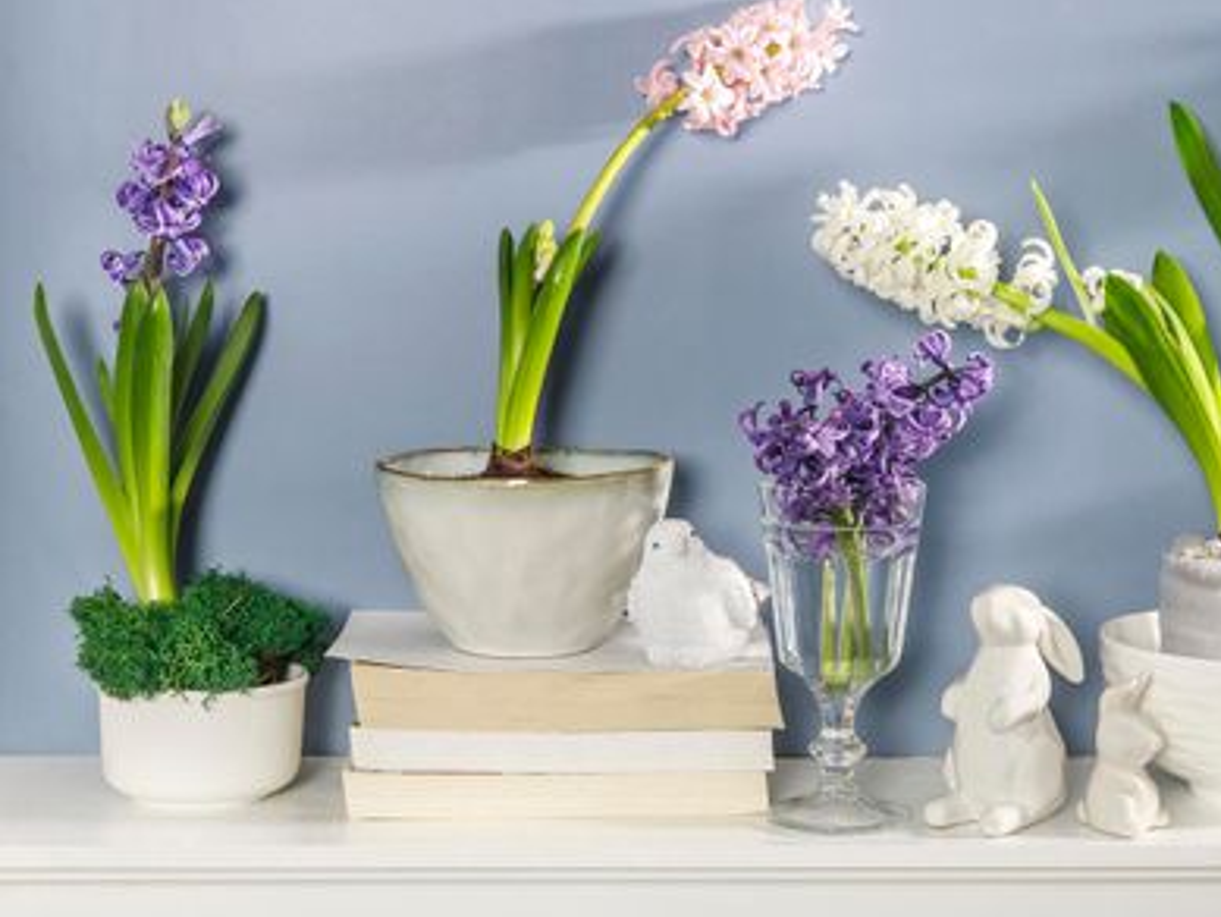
The purple hyacinth in glass @ (852, 541), length end to end? -> That's around 23cm.
The glass goblet vase, length end to end? -> That's around 15cm.
The white book @ (550, 796), length end to end? -> That's around 21cm.
What gripper opening do I need for the white bird figurine @ (692, 601)? -> Something like 7cm.
From the camera, how far is the white book @ (550, 796)? -> Depth: 161cm.
